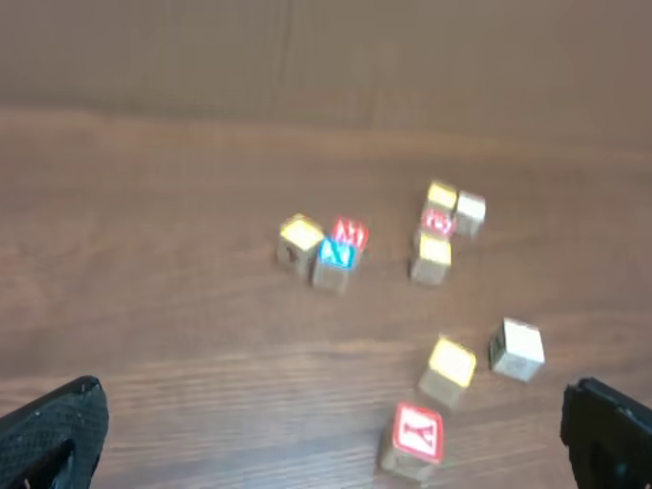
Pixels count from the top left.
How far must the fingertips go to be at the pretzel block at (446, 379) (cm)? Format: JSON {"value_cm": 24.0}
